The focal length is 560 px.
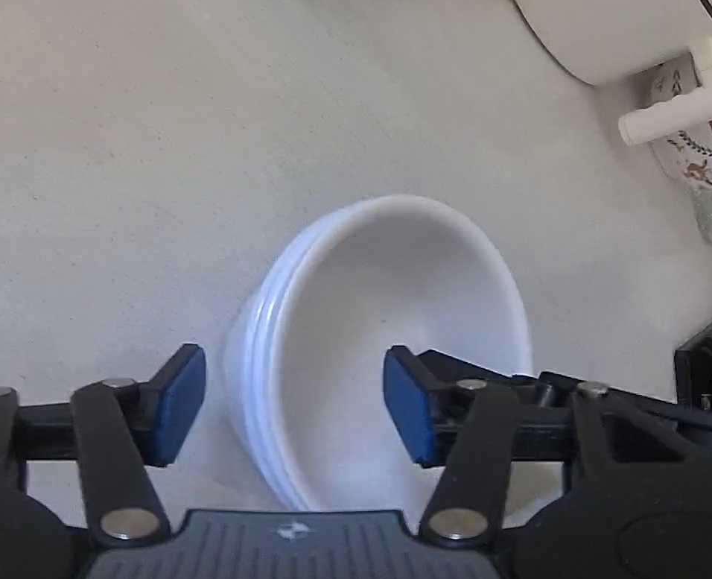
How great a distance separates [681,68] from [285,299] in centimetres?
44.2

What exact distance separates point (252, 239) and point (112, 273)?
5.8 cm

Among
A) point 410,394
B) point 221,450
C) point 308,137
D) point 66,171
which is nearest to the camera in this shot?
point 410,394

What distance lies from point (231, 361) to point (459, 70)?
0.220 metres

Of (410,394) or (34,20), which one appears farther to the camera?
(34,20)

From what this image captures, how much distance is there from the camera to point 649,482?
6.8 cm

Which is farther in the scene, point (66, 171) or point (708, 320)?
point (708, 320)

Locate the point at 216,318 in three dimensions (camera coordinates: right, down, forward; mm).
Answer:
(-52, 11, 205)

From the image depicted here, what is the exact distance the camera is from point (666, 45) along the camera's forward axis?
324mm

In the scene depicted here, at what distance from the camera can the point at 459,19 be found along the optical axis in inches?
12.46

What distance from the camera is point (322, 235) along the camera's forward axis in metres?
0.161

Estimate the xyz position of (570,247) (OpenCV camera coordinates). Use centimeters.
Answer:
(14.1, -2.5, 35.0)

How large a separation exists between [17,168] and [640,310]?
1.396 feet

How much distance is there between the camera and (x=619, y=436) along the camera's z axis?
3.61 inches

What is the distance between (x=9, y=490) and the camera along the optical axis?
60 millimetres

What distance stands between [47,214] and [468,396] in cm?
14.8

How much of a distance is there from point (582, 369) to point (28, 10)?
0.359 metres

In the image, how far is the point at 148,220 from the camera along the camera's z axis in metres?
0.193

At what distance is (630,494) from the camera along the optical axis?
0.066 meters

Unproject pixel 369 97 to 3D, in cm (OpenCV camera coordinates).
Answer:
(0.8, -9.3, 26.3)

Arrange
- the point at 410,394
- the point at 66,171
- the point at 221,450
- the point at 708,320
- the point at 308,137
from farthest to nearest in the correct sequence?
the point at 708,320, the point at 308,137, the point at 221,450, the point at 66,171, the point at 410,394

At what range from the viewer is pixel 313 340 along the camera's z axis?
20.0 centimetres

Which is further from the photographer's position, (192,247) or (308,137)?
(308,137)
